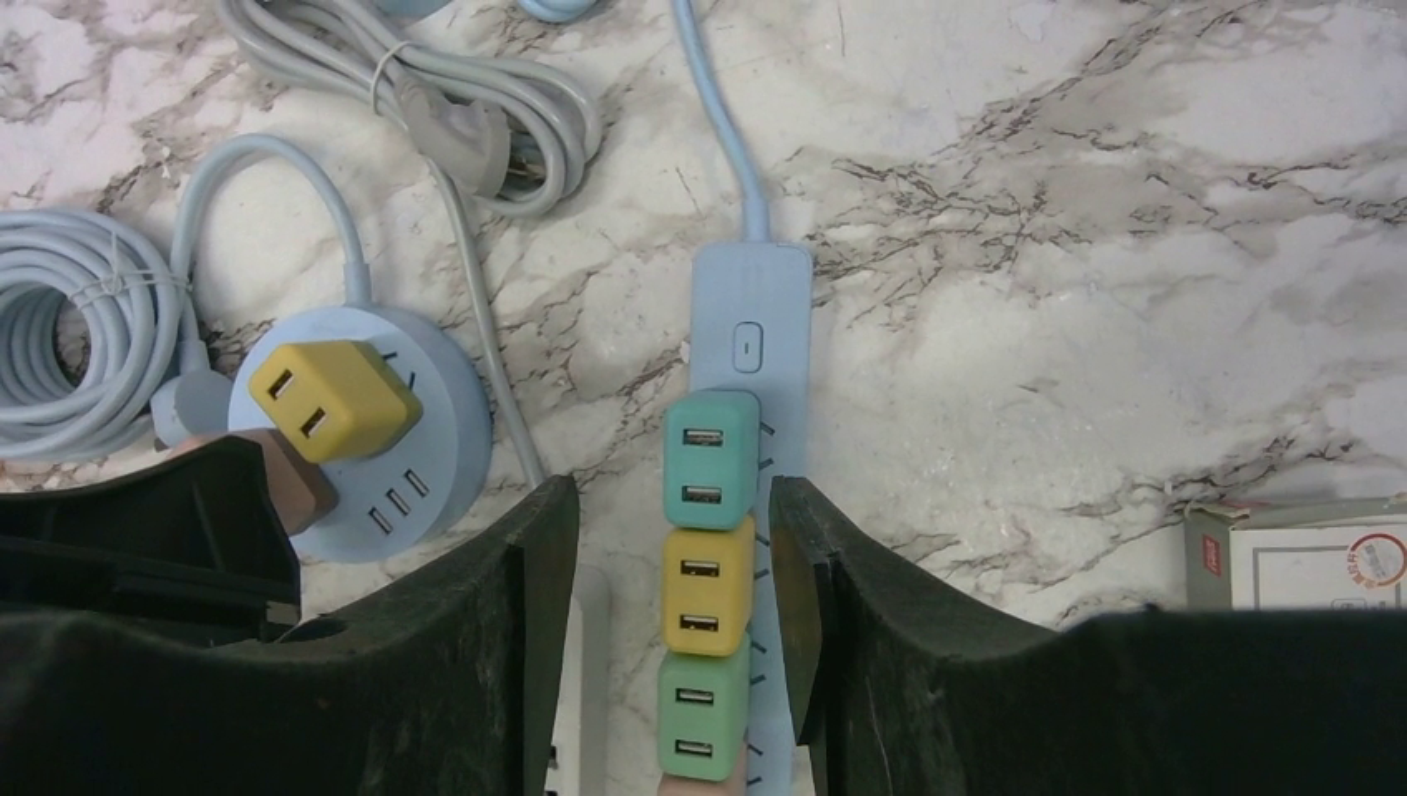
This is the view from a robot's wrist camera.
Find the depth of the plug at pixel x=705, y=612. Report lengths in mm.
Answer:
about 227 mm
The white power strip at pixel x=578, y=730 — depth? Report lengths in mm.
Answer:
about 287 mm
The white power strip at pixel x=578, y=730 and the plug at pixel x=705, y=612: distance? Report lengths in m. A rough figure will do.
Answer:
about 0.10 m
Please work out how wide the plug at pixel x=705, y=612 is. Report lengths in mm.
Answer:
about 29 mm
